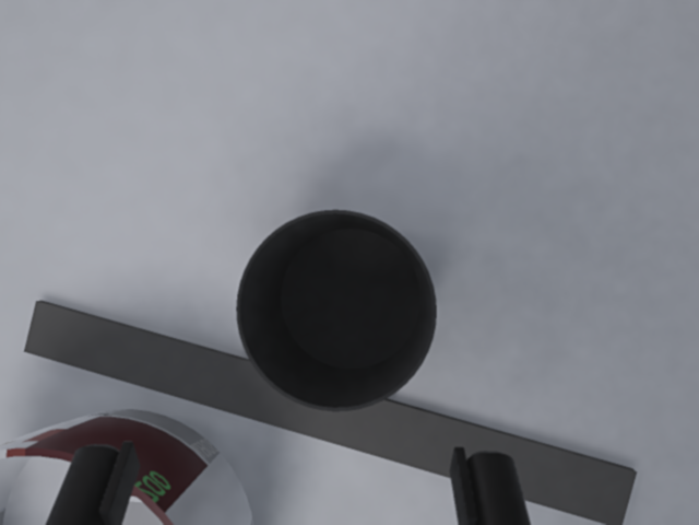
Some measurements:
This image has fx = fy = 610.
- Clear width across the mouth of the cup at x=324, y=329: 6.0 centimetres
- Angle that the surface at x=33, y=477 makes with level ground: 0 degrees
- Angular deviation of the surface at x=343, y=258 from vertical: 90 degrees
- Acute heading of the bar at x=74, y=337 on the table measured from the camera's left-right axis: 14 degrees
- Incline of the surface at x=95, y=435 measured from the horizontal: 88 degrees
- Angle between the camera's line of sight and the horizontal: 85 degrees
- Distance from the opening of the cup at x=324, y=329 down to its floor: 5.9 centimetres
